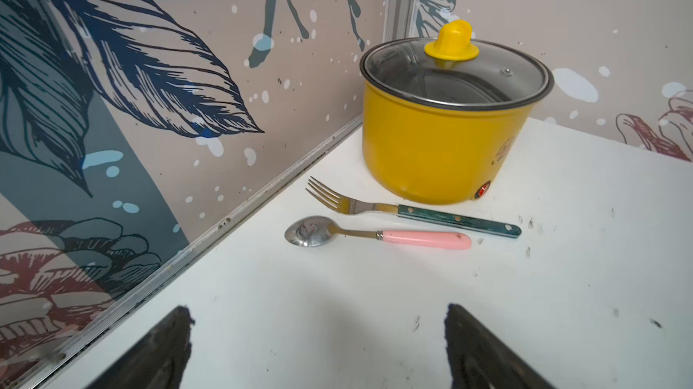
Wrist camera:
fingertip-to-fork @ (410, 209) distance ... 8.2 inches
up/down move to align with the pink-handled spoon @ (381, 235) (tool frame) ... Down 3.4 inches
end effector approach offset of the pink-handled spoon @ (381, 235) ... 5.7 inches
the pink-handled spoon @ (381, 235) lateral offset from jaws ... Right 2.6 inches
